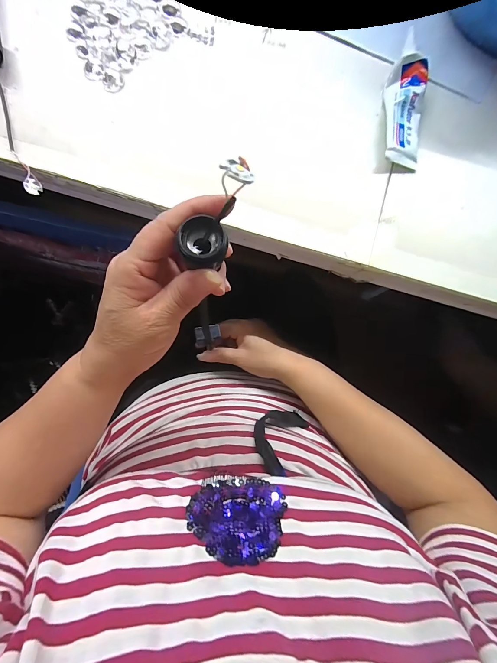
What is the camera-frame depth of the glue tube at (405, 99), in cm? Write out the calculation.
Edge pixels: (412, 27), (394, 166)
Real size parallel to the image plane ≈ 13.9 cm
Size in the image = √((412 - 394)² + (166 - 27)²) = 140 px
Focal length ≈ 290 px
Depth = focal length · real size / size in the image = 290 · 13.9 / 140 = 28.8 cm
